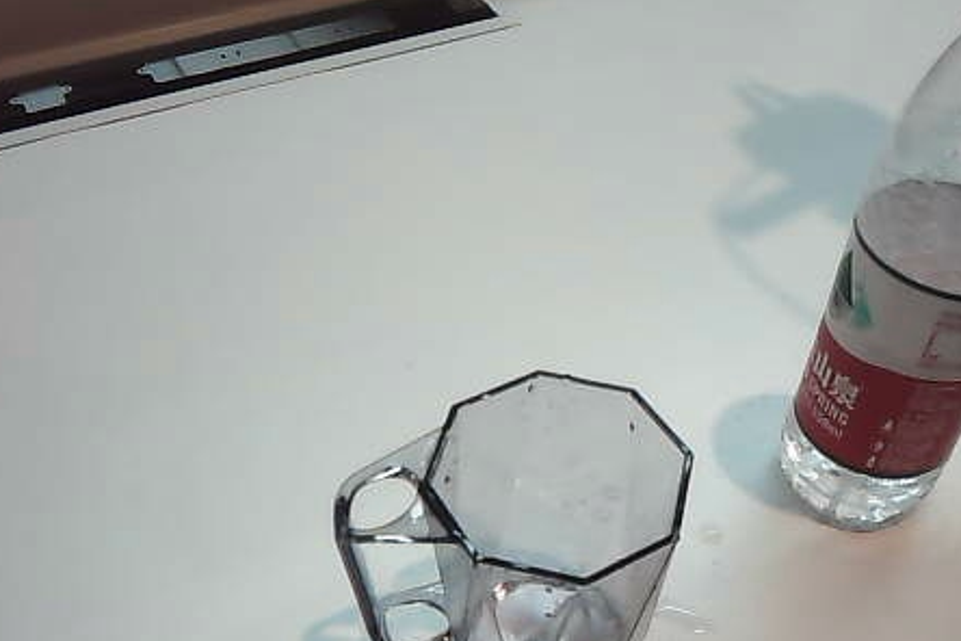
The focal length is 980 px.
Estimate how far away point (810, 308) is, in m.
0.502
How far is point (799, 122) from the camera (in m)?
0.616
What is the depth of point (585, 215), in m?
0.544
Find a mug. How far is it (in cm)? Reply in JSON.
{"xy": [544, 499], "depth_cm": 35.0}
